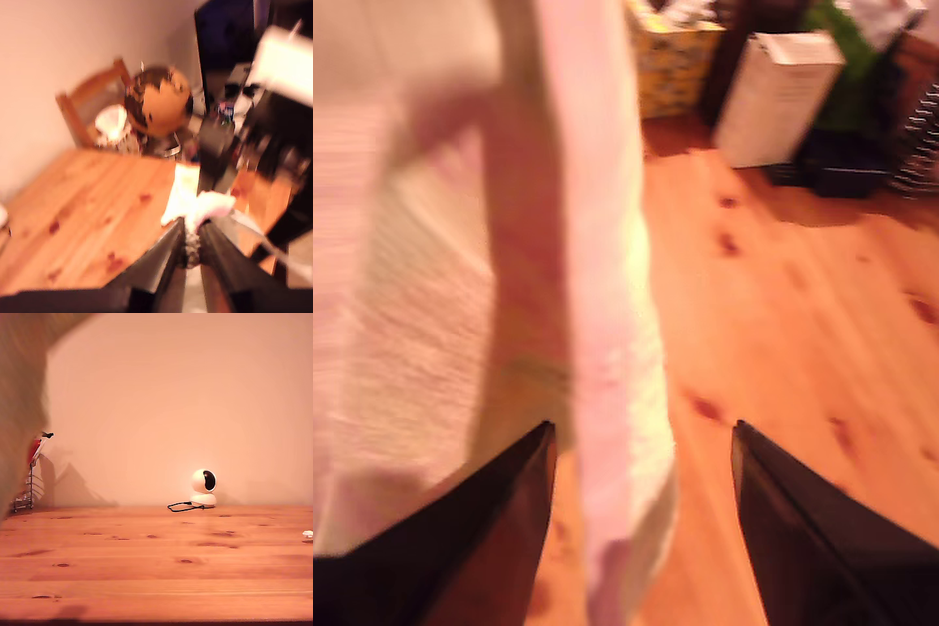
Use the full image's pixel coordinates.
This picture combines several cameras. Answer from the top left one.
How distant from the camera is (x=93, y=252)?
0.715m

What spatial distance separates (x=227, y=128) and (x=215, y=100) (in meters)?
1.267

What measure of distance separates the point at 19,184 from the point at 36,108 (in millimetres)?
233

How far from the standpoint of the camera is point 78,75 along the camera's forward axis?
3.654 feet

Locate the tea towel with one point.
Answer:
(207, 206)

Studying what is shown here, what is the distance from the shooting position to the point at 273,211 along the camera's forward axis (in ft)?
2.254

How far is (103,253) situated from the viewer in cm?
70.8

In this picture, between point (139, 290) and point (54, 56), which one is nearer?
point (139, 290)

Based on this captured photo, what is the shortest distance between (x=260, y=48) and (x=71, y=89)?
1012 mm

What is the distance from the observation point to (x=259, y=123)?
21.9 centimetres

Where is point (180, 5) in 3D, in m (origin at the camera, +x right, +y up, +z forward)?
(0.123, 0.783, 1.651)

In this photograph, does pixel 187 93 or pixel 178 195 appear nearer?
pixel 178 195

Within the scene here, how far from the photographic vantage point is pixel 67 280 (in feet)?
2.202

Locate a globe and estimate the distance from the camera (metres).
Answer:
(161, 106), 1.049 metres

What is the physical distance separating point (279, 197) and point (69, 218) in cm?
51.5

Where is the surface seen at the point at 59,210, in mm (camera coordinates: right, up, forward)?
(-250, -141, 854)

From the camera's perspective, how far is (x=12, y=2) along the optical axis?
88.2 centimetres

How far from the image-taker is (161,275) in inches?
3.35

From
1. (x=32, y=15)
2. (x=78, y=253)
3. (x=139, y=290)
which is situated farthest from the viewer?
(x=32, y=15)
